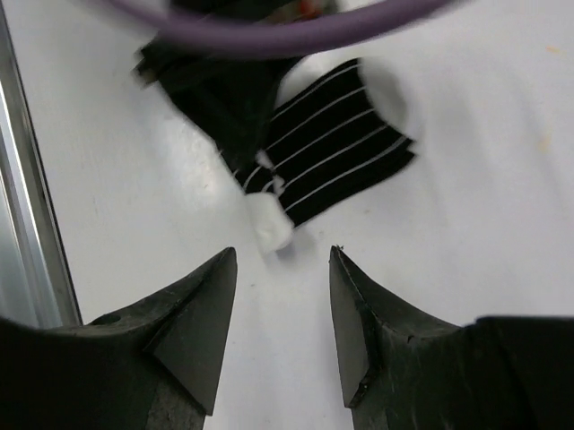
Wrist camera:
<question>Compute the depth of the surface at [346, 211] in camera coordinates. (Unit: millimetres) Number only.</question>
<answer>265</answer>
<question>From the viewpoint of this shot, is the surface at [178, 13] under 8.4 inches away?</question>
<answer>Yep</answer>
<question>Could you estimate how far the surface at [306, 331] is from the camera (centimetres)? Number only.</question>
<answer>26.3</answer>
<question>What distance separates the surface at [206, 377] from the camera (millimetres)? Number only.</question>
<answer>103</answer>
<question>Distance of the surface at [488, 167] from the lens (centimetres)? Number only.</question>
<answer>25.7</answer>
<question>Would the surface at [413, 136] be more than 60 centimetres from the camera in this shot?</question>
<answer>Nope</answer>
